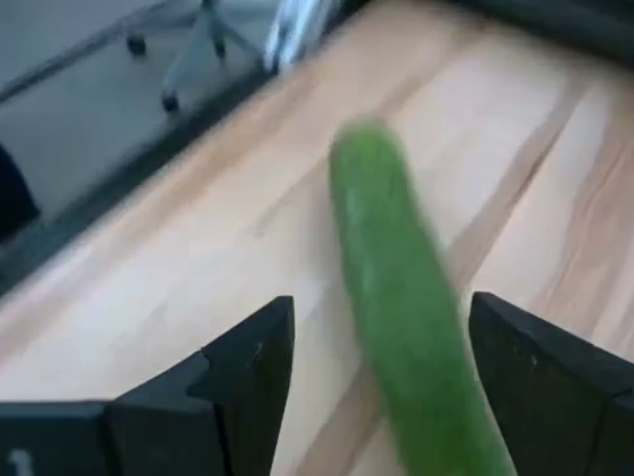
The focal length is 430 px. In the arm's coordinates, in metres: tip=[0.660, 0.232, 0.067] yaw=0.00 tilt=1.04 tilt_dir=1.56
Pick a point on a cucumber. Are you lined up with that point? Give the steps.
Cucumber: pixel (392, 298)
Where the gripper would land if lowered straight down: (371, 354)
Error right in the picture ≈ 0.006 m
Error up in the picture ≈ 0.016 m
Picture right, in the arm's axes = (cos(yaw), sin(yaw)) = (cos(0.00), sin(0.00)) = (1.000, 0.000)
Picture up, in the arm's axes = (-sin(yaw), cos(yaw)) = (0.000, 1.000)
Move = error right × picture right + error up × picture up = 0.006 × (1.000, 0.000) + 0.016 × (0.000, 1.000) = (0.006, 0.016) m
New position = tip + move = (0.660, 0.232) + (0.006, 0.016) = (0.666, 0.248) m
Distance to move = √(0.006² + 0.016²) = 0.017 m
Lined up (within 0.02 m)? 0.017 < 0.02, so yes
